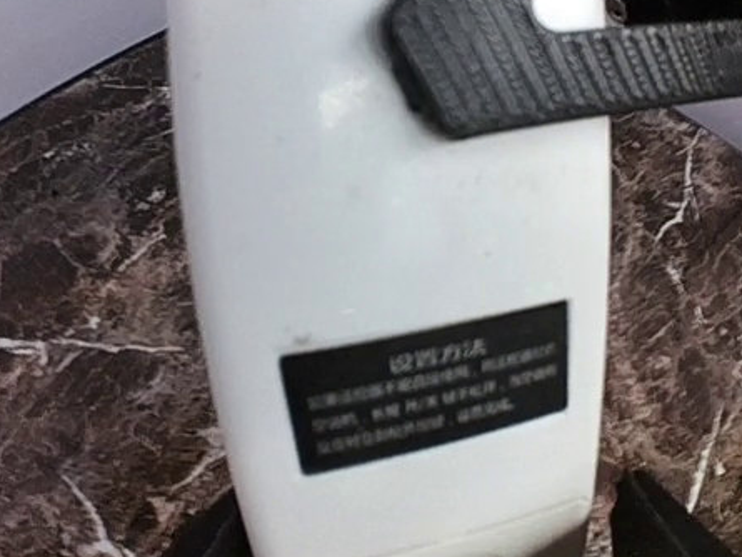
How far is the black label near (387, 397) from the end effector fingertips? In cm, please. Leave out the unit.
4.3
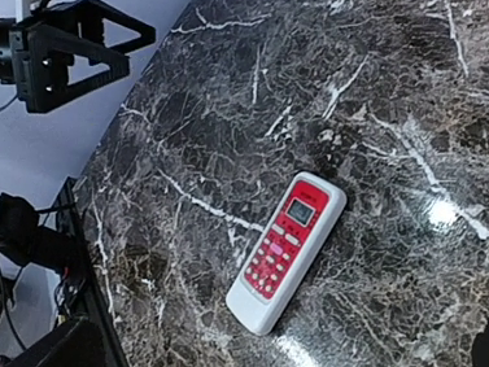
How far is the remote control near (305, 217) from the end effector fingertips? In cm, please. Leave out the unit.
24.5
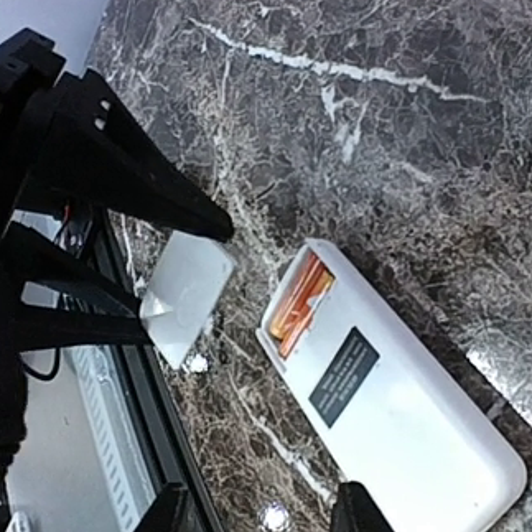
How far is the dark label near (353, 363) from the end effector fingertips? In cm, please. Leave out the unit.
10.6
